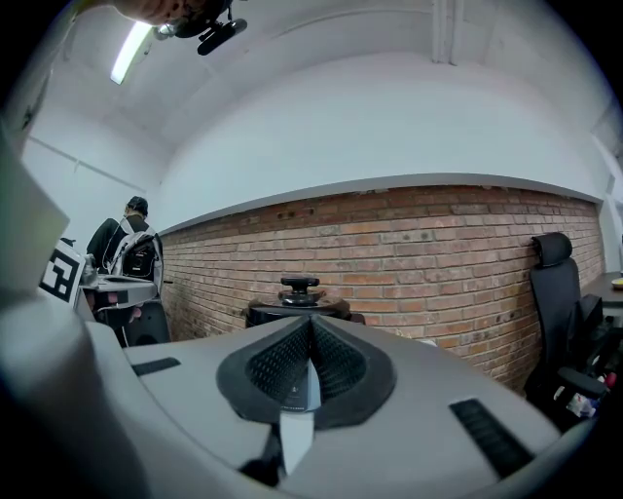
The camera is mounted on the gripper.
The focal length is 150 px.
<question>From the camera's point of view, is point <219, 161> more than 20 inches away?</question>
<answer>yes</answer>
<question>How much farther off is point <191, 174> than point <256, 122>? Measure in inches.</question>
<answer>8.5 inches</answer>
<question>Now determine: point <399, 200> or point <423, 181>, which is farther from the camera?</question>
<answer>point <399, 200></answer>
<question>What depth does the camera see point <296, 264> at? Measure in inches.</question>
<answer>28.7 inches</answer>
<question>What's the distance from my viewpoint to point <304, 152>? Measure in inches.</question>
<answer>26.5 inches</answer>
<question>How far would I have to move to get from point <219, 161> to point <304, 152> in a straight line? Measure in inches.</question>
<answer>29.7 inches</answer>
